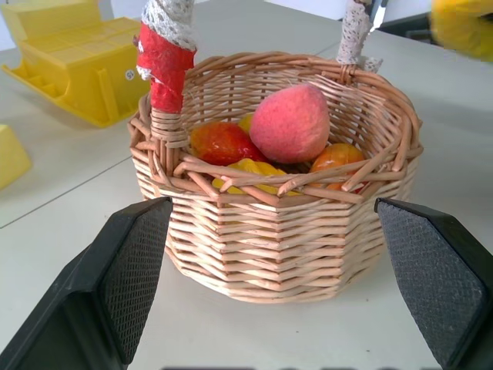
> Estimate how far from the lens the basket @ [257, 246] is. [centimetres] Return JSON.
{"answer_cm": 16.3}
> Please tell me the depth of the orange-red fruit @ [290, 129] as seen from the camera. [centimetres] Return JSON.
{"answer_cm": 22.7}
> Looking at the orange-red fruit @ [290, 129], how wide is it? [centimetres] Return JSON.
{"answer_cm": 6.2}
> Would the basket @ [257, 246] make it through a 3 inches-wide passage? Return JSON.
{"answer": false}
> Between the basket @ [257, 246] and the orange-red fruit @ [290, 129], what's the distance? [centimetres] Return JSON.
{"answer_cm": 10.2}
